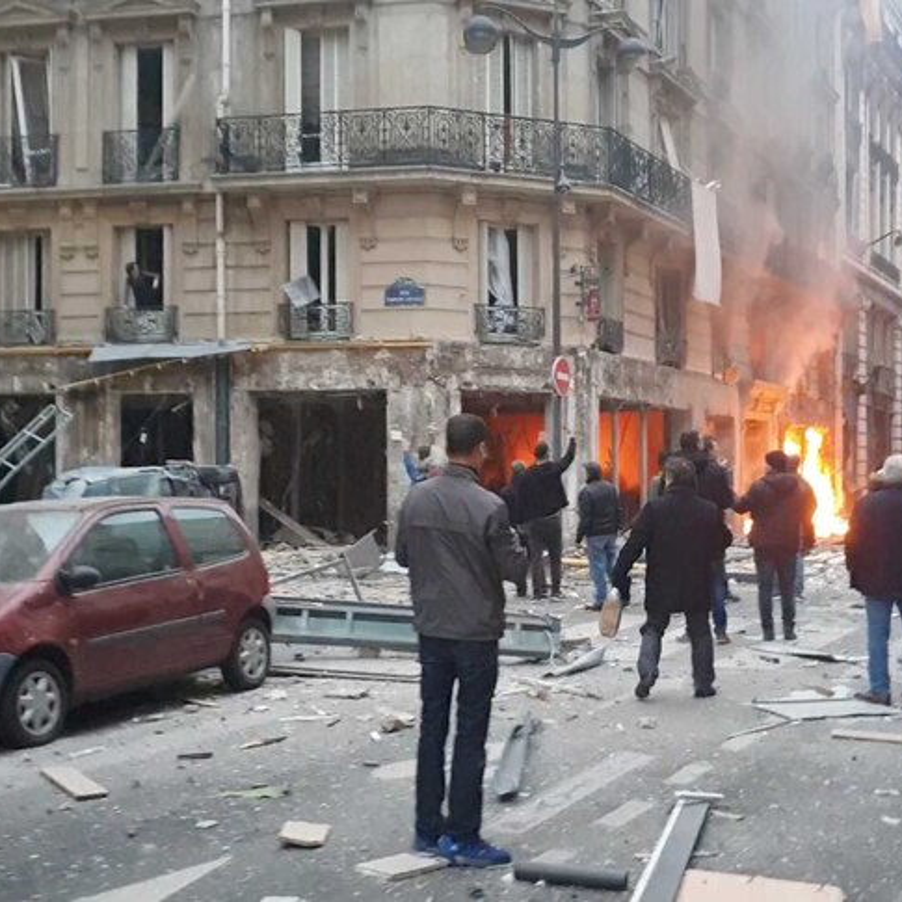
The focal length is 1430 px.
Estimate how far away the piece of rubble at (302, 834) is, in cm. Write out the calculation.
Edge pixels: (278, 832), (329, 836)
Physical size: about 22.6 cm
Size in the image = sqrt((329 - 278)^2 + (836 - 832)^2) = 51 px
Distance from the camera = focal length * physical size / size in the image = 1430 * 22.6 / 51 = 633.7 cm
